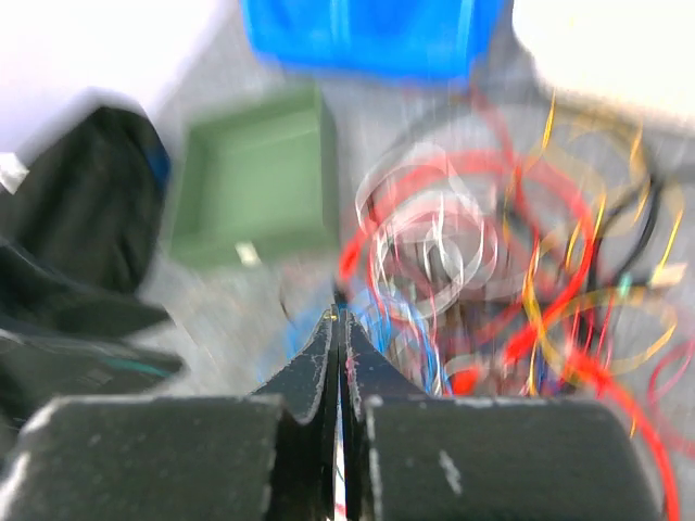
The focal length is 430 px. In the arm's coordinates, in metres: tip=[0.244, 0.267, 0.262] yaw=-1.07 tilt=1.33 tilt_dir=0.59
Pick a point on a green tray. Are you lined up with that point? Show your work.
Green tray: pixel (254, 194)
Spot straight below the gripper: (437, 405)
Error right in the image ≈ -0.199 m
Error up in the image ≈ 0.258 m
Image right, in the arm's axes = (cos(yaw), sin(yaw)) = (cos(-1.07), sin(-1.07)) = (0.480, -0.877)
Image up, in the arm's axes = (-sin(yaw), cos(yaw)) = (0.877, 0.480)
Move = error right × image right + error up × image up = -0.199 × (0.480, -0.877) + 0.258 × (0.877, 0.480) = (0.131, 0.298) m
Target = tip + move = (0.244, 0.267) + (0.131, 0.298) = (0.375, 0.565) m
Length of the move = √(0.131² + 0.298²) = 0.326 m
Lined up (within 0.02 m)? 0.326 ≥ 0.02, so no
